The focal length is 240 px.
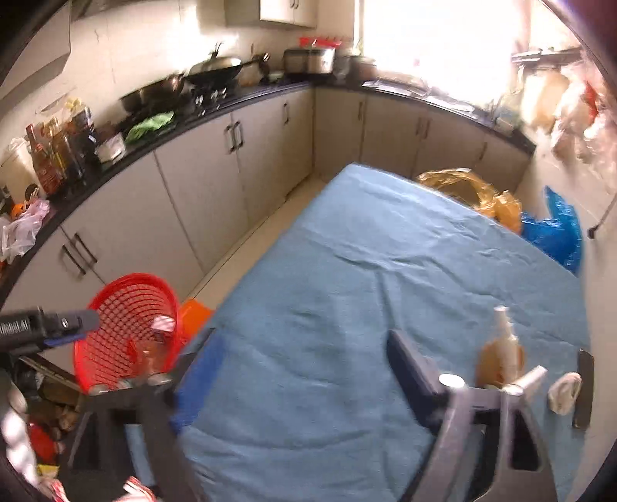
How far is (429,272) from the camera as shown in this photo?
0.309m

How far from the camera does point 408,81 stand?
1.254 meters

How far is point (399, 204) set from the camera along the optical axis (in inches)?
15.93

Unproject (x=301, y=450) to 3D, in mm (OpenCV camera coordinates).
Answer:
(-3, 172, 174)

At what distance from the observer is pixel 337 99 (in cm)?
121.4

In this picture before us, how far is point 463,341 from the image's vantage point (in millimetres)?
240

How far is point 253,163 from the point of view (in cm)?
109.9

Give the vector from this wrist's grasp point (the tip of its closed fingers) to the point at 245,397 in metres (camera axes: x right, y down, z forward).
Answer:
(-0.059, 0.093, 0.077)

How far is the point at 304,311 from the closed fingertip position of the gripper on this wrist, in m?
0.142

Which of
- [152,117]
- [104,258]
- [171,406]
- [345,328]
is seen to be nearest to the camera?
[171,406]

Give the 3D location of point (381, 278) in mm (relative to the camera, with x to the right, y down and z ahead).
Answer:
(103, 15, 301)

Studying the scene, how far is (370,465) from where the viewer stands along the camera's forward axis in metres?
0.162

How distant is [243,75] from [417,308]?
1616 mm

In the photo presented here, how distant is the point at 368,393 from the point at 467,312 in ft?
0.597

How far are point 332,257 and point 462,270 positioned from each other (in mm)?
209

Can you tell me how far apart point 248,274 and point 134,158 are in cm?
61.6

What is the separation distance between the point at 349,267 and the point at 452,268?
0.167 metres

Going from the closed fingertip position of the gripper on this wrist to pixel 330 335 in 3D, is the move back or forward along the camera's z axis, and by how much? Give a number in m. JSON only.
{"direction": "forward", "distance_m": 0.122}

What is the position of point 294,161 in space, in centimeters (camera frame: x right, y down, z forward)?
(-6.5, -68.5, 143.6)

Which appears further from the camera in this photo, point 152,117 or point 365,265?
point 152,117

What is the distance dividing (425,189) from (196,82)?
1.140 meters

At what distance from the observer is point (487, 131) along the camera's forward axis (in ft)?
2.834

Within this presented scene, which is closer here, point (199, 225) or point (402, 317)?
point (402, 317)

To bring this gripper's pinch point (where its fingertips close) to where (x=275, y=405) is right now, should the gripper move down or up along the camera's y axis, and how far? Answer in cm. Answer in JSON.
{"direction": "down", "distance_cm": 9.8}

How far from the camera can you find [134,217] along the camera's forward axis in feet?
2.080

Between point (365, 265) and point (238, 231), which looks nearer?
point (365, 265)

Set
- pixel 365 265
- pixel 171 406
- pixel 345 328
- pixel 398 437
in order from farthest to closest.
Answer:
pixel 365 265 > pixel 345 328 > pixel 398 437 > pixel 171 406
